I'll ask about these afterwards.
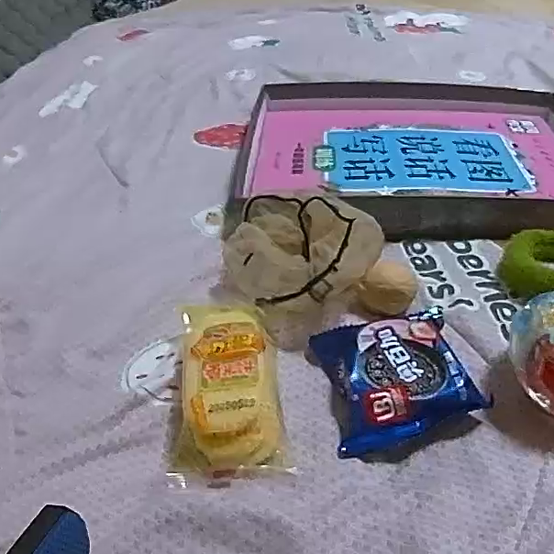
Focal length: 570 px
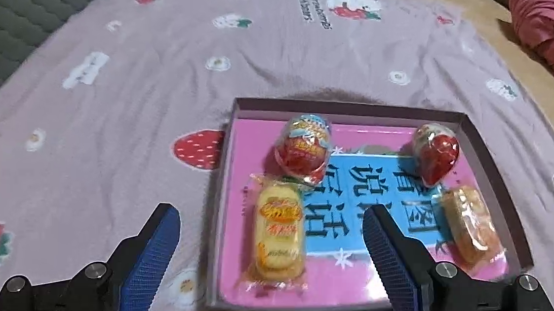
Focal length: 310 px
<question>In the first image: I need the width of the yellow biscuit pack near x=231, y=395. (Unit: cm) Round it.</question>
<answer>Approx. 4 cm.</answer>
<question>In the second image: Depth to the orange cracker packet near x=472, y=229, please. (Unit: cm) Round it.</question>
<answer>Approx. 23 cm.</answer>
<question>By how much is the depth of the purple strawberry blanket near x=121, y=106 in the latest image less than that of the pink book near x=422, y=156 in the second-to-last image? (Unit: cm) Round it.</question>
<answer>11 cm.</answer>
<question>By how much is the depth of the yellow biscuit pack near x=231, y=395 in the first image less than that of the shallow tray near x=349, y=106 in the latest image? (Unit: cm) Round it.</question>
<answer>11 cm.</answer>
